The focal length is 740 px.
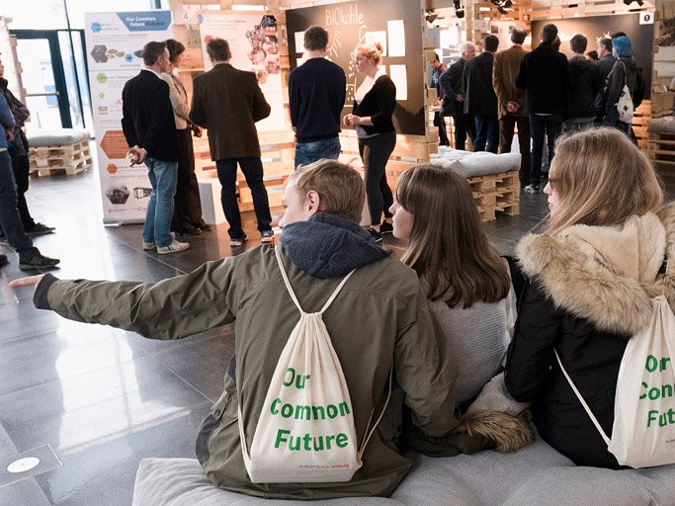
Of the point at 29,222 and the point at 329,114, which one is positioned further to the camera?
the point at 29,222

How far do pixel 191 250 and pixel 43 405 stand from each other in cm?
289

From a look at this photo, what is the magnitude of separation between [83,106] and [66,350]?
14.4m

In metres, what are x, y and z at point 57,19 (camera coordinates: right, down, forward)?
(-6.13, -5.13, 16.42)

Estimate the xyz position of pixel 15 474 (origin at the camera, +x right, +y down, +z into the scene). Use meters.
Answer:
(-1.26, 0.87, 2.93)

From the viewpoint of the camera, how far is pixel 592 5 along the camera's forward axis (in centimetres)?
1082

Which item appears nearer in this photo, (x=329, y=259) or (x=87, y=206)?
(x=329, y=259)

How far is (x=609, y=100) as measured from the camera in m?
8.55

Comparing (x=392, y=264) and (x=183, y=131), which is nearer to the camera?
(x=392, y=264)

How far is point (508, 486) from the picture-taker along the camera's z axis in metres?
1.93

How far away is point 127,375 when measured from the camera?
386 cm

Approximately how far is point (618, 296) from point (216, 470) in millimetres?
1091

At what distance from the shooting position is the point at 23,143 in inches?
261

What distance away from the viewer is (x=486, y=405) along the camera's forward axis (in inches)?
84.3

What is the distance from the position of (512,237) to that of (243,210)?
2894 mm

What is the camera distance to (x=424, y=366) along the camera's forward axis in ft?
6.08

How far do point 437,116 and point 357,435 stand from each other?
32.4ft

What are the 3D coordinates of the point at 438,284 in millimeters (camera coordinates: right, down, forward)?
(294, 91, 2141)

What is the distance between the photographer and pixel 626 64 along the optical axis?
8.55 metres

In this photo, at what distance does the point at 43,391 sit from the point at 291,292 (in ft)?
7.87

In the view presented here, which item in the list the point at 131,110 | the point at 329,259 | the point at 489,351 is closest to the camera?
the point at 329,259

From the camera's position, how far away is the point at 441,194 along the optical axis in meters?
2.17

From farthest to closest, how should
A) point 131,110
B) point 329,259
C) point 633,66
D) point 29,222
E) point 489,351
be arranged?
point 633,66, point 29,222, point 131,110, point 489,351, point 329,259
